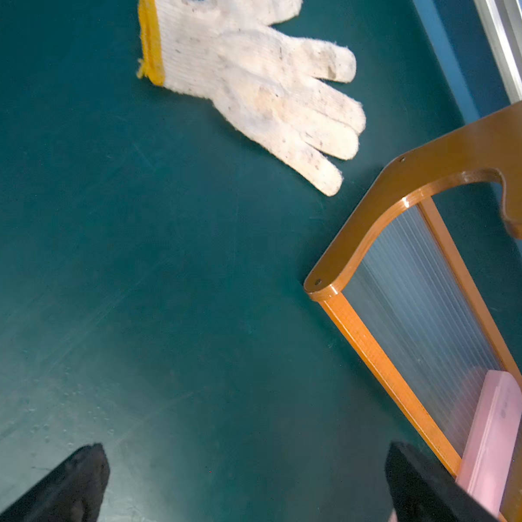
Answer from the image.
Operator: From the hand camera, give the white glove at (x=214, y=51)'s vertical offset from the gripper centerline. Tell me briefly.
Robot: Looks like 5.3 in up.
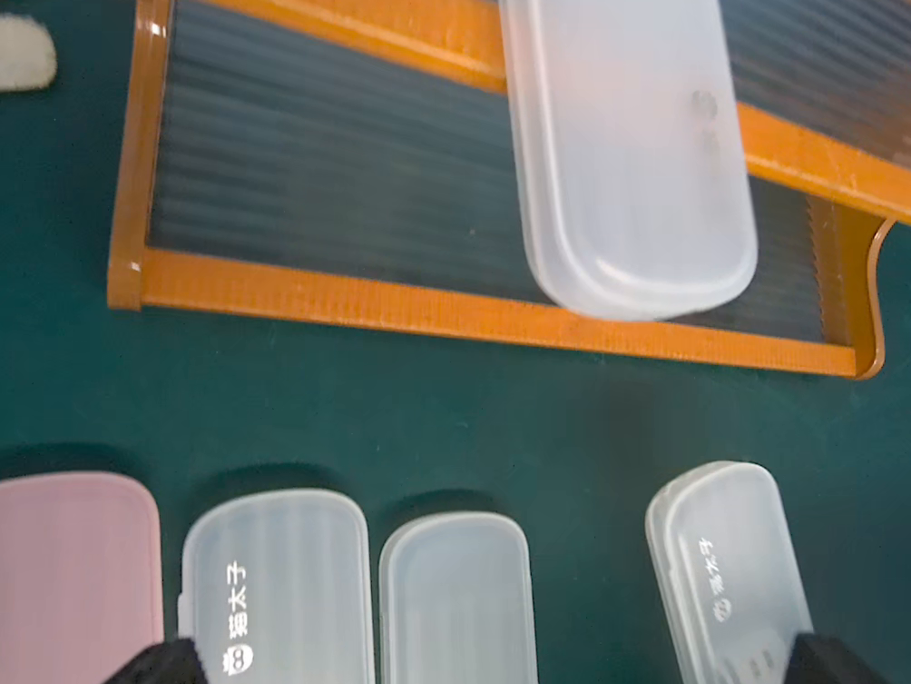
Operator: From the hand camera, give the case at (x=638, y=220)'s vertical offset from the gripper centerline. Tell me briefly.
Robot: Looks like 1.4 in up.
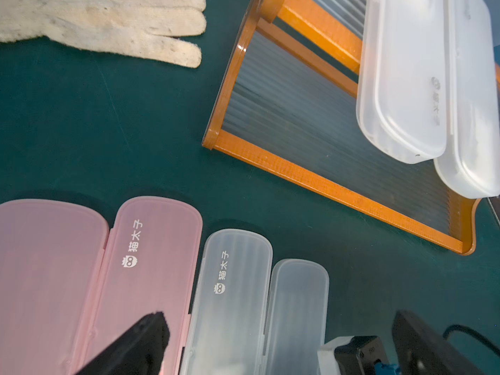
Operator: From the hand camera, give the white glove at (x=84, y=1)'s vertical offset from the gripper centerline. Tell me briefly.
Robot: Looks like 5.1 in up.
